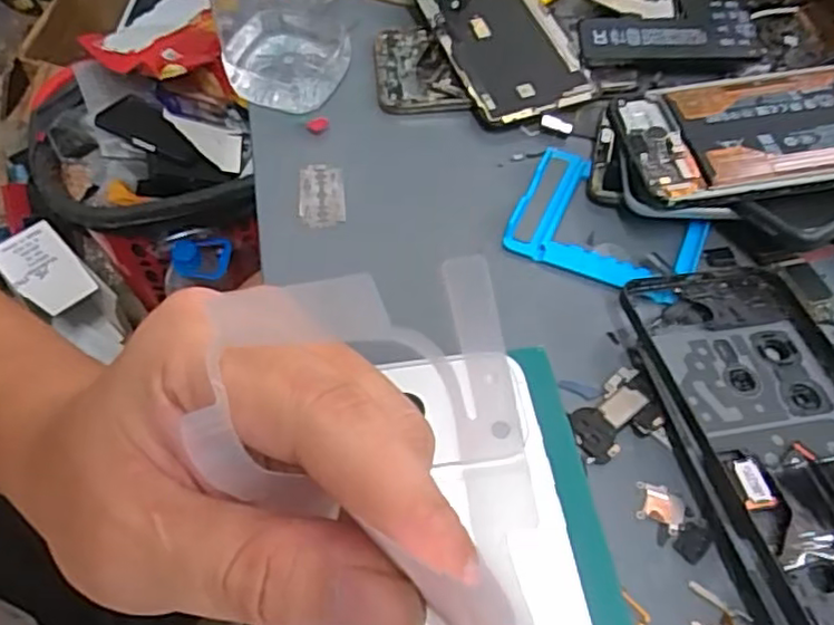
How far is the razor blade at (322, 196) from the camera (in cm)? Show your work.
Edge pixels: (322, 164), (322, 227)
Physical size ~ 3.1 cm
Size in pixels = 227 - 164 = 63 px
Focal length ~ 710 px
Depth = focal length * physical size / size in pixels = 710 * 3.1 / 63 = 34.9 cm
